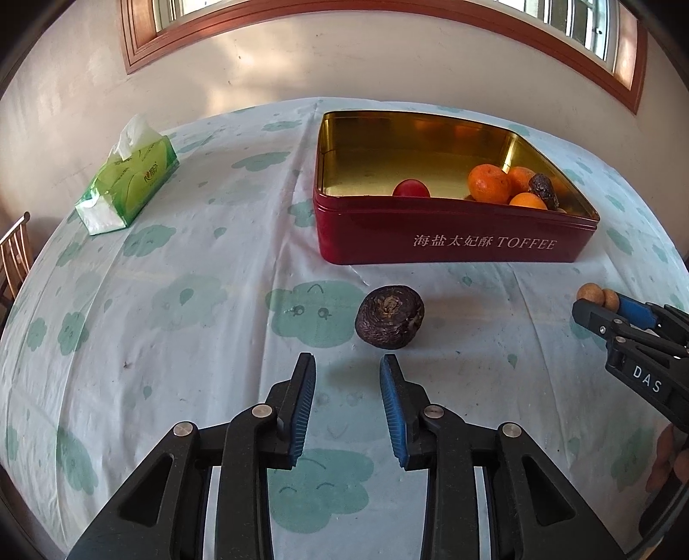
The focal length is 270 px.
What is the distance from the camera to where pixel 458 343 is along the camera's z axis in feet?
0.453

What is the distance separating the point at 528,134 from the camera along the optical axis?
0.377 meters

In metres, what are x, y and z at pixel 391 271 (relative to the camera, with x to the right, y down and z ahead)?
(0.029, -0.013, 0.169)

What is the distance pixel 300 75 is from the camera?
0.463 metres

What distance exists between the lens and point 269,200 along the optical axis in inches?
8.58

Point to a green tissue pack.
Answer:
(128,181)

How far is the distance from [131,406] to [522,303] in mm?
265

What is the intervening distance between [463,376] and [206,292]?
16.6cm

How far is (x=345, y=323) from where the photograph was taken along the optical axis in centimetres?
14.8

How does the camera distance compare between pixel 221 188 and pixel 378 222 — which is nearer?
pixel 378 222

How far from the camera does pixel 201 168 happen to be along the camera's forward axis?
275 mm

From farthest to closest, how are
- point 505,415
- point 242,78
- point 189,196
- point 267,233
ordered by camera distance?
1. point 242,78
2. point 189,196
3. point 267,233
4. point 505,415

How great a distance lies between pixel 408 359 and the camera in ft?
0.441

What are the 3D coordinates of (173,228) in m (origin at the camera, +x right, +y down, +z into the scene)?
(-0.162, -0.059, 0.205)

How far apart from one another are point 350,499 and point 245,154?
1.157 ft

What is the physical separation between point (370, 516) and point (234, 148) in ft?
1.304

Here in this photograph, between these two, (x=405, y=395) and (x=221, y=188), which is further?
(x=221, y=188)

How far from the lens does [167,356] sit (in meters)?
0.134

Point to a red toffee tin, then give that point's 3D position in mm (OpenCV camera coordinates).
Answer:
(452,241), at (68, -32, 157)
